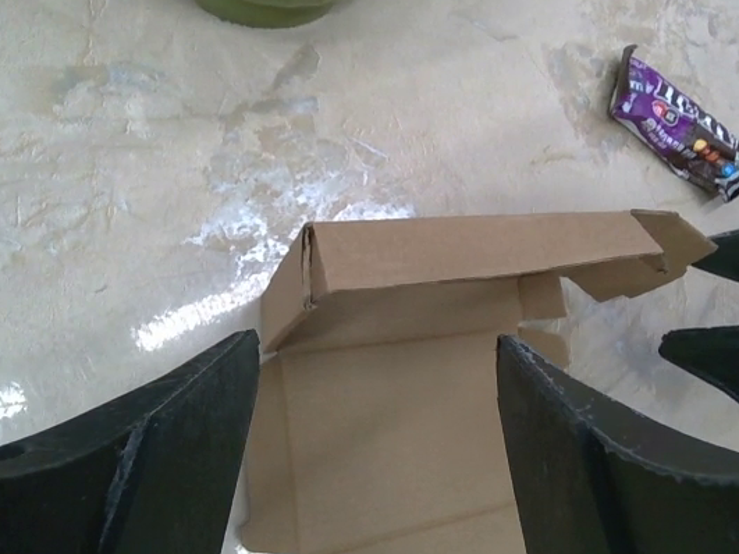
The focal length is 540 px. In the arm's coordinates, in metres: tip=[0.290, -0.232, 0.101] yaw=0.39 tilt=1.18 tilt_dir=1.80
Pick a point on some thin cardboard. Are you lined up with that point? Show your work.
Thin cardboard: pixel (379, 480)
Spot straight below the gripper: (305, 374)
Offset right in the image ≈ 0.035 m
Offset up in the image ≈ -0.043 m
Image right, in the arm's axes = (cos(yaw), sin(yaw)) = (cos(0.39), sin(0.39)) = (0.925, 0.380)
Image up, in the arm's axes = (-sin(yaw), cos(yaw)) = (-0.380, 0.925)
Move = offset right × image right + offset up × image up = 0.035 × (0.925, 0.380) + (-0.043) × (-0.380, 0.925) = (0.049, -0.026) m
New position = tip + move = (0.290, -0.232) + (0.049, -0.026) = (0.339, -0.258) m
Length of the move = √(0.049² + (-0.026)²) = 0.055 m
Lined up (within 0.02 m)? 0.055 ≥ 0.02, so no
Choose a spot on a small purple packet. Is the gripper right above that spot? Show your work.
Small purple packet: pixel (692, 141)
Spot straight below the gripper: (305, 374)
Offset right in the image ≈ 0.230 m
Offset up in the image ≈ 0.150 m
Image right, in the arm's axes = (cos(yaw), sin(yaw)) = (cos(0.39), sin(0.39)) = (0.925, 0.380)
Image up, in the arm's axes = (-sin(yaw), cos(yaw)) = (-0.380, 0.925)
Move = offset right × image right + offset up × image up = 0.230 × (0.925, 0.380) + 0.150 × (-0.380, 0.925) = (0.156, 0.226) m
New position = tip + move = (0.290, -0.232) + (0.156, 0.226) = (0.446, -0.006) m
Length of the move = √(0.156² + 0.226²) = 0.275 m
Lined up (within 0.02 m)? 0.275 ≥ 0.02, so no
